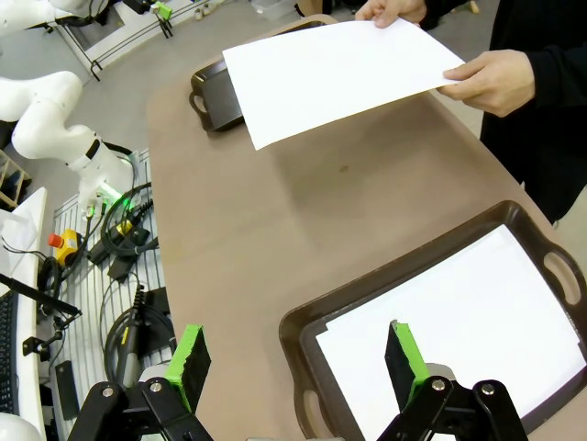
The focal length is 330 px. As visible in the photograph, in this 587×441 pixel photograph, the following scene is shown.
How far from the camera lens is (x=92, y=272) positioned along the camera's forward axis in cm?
78.7

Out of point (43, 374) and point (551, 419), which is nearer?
point (551, 419)

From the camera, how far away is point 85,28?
3047 mm

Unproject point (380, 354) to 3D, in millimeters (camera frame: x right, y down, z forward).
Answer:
(106, 155, 390)

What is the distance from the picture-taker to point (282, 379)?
41.0 centimetres

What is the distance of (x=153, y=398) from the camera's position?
0.084 m

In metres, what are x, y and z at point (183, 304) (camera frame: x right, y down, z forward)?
(-0.181, 0.117, 0.503)

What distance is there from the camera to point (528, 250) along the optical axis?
0.392m

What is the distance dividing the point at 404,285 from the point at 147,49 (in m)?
4.300

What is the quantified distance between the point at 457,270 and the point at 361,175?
0.716 feet

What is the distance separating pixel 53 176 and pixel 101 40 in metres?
2.087

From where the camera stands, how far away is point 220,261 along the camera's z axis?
524 millimetres

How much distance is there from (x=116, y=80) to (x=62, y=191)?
1.646m

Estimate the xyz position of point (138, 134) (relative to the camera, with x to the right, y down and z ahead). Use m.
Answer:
(-1.294, -0.789, 2.418)

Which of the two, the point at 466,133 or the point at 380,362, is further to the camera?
the point at 466,133

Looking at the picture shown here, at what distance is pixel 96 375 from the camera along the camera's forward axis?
0.636m

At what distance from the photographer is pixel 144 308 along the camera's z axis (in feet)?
2.193

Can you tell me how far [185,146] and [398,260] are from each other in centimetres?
52.0

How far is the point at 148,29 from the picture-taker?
3461 mm

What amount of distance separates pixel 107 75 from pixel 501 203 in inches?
176.06

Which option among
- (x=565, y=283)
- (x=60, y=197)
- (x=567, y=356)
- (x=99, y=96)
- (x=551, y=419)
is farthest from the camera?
(x=99, y=96)

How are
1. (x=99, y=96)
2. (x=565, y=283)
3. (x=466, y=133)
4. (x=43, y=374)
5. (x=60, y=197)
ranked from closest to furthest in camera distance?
(x=565, y=283) → (x=466, y=133) → (x=43, y=374) → (x=60, y=197) → (x=99, y=96)

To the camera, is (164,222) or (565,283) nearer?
(565,283)
